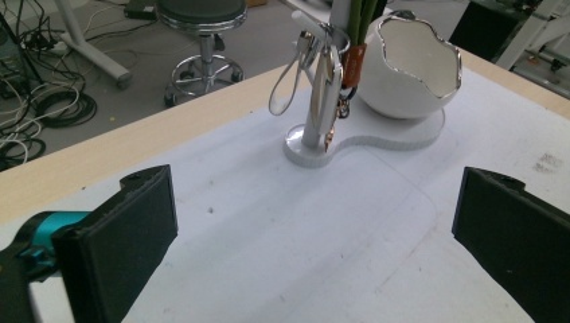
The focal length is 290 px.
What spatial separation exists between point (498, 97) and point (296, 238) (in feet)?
1.37

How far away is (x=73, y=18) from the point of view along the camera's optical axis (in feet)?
4.30

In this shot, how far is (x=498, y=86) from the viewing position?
18.94 inches

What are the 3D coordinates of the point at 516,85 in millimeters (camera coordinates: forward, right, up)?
(523, 419, 137)

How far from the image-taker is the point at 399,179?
32.6cm

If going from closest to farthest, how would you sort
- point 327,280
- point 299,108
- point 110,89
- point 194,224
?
point 327,280 < point 194,224 < point 299,108 < point 110,89

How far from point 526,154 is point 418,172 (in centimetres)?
16.9

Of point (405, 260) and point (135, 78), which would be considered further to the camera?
point (135, 78)

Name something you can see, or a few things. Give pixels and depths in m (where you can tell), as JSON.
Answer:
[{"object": "white egg-shaped bowl", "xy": [409, 70]}, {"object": "white stand", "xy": [316, 143], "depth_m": 0.322}]

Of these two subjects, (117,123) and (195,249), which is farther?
(117,123)

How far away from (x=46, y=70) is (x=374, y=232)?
5.470 feet

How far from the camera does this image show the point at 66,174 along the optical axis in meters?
0.30

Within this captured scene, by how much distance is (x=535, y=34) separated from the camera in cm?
147.9

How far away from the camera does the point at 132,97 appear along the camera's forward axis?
1.30 m

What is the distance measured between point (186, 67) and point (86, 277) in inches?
55.87

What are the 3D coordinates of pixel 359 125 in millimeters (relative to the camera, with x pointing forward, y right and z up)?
(356, 90, 43)

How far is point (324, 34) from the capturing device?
223 mm

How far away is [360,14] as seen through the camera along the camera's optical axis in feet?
0.70
